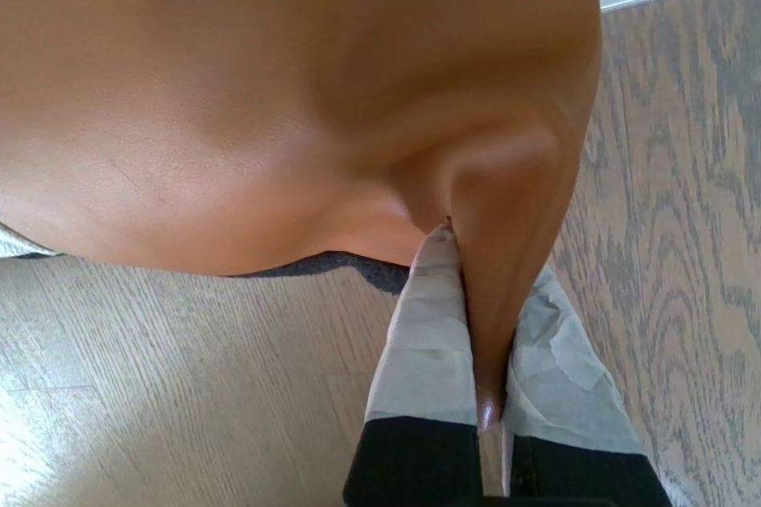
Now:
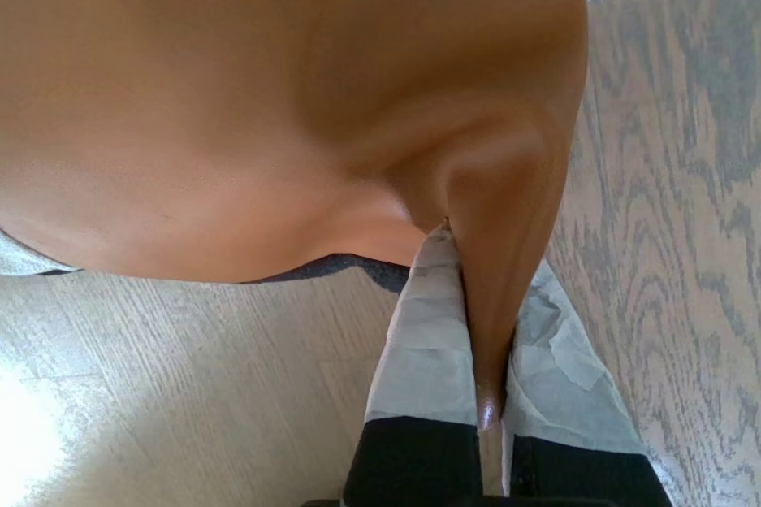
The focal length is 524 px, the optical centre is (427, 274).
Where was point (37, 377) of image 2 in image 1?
[27, 388]
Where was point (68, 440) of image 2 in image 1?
[56, 455]
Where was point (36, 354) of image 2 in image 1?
[27, 364]
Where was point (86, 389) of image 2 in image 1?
[78, 402]
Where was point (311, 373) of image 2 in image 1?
[317, 387]
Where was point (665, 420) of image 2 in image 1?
[685, 440]
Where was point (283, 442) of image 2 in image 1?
[285, 460]
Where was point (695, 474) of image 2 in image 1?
[715, 498]
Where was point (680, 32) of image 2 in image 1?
[712, 42]
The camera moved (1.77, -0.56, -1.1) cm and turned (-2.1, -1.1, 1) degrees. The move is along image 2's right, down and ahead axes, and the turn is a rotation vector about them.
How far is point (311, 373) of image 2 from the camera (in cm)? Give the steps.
Same point in image 1: (317, 387)
Lens distortion: small
Corrected for the turn = (317, 387) rotated by (2.1, 1.1, -1) degrees = (330, 368)
Shift in x = 330 − 311 = 19 px
Pixels from centre = 330 − 427 = -97 px
Depth = (focal length × move right − pixels from centre × move ahead) / shift = (524 × 1.77 − (-97) × (-1.1)) / 19 = (927.48 − 106.7) / 19 = 820.78 / 19 = 43.2 cm
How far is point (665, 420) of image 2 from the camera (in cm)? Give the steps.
Same point in image 1: (685, 440)
Lens distortion: small
Corrected for the turn = (685, 440) rotated by (2.1, 1.1, -1) degrees = (697, 416)
Shift in x = 697 − 665 = 32 px
Pixels from centre = 697 − 427 = 270 px
Depth = (focal length × move right − pixels from centre × move ahead) / shift = (524 × 1.77 − 270 × (-1.1)) / 32 = (927.48 − (-297)) / 32 = 1224.48 / 32 = 38.3 cm
